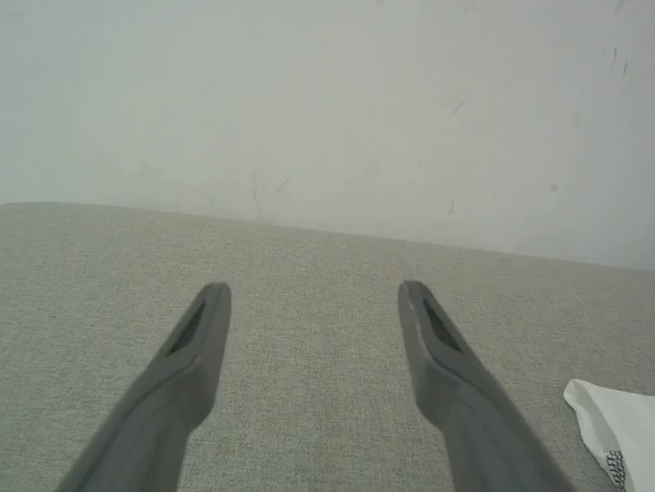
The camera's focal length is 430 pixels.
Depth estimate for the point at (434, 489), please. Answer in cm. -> 20.6
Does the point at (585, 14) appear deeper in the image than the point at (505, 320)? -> Yes.
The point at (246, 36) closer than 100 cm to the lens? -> Yes.
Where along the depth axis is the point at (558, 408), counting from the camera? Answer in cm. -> 25.5
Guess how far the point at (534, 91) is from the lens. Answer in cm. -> 50.4
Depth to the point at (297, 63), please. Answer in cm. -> 49.8
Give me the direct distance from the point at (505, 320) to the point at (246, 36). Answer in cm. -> 40.4
